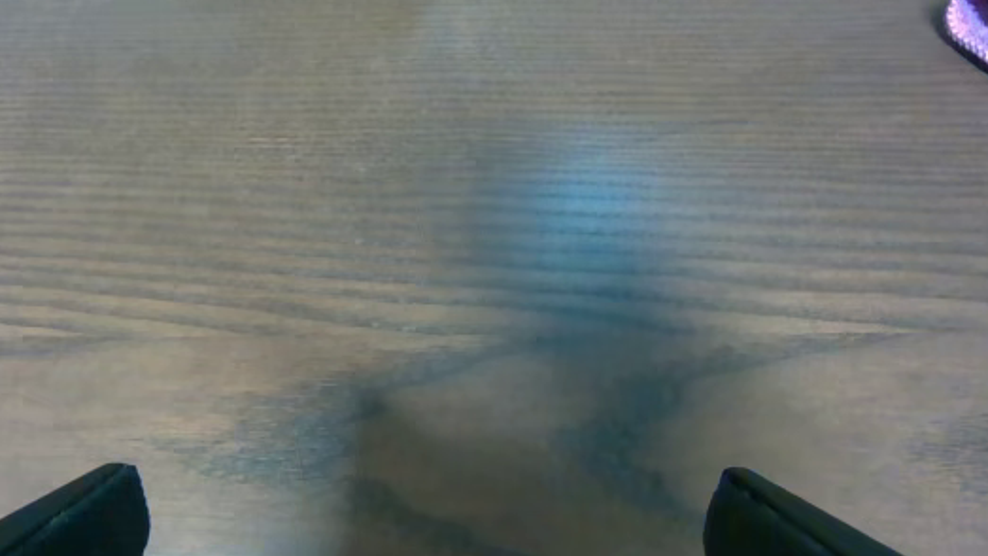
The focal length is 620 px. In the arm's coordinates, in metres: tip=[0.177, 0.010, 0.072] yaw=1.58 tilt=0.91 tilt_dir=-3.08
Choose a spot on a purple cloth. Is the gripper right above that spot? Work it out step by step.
Purple cloth: at (985, 6)
Where the gripper would land: (436, 533)
Gap right in the picture ≈ 0.209 m
Gap up in the picture ≈ 0.184 m
Picture right, in the arm's axes = (cos(yaw), sin(yaw)) = (cos(1.58), sin(1.58)) = (-0.009, 1.000)
Picture up, in the arm's axes = (-sin(yaw), cos(yaw)) = (-1.000, -0.009)
Move = gap right × picture right + gap up × picture up = 0.209 × (-0.009, 1.000) + 0.184 × (-1.000, -0.009) = (-0.186, 0.207) m
Goal = tip + move = (0.177, 0.010) + (-0.186, 0.207) = (-0.009, 0.217) m
Distance to move = √((-0.186)² + 0.207²) = 0.278 m
Lined up (within 0.02 m)? 0.278 ≥ 0.02, so no
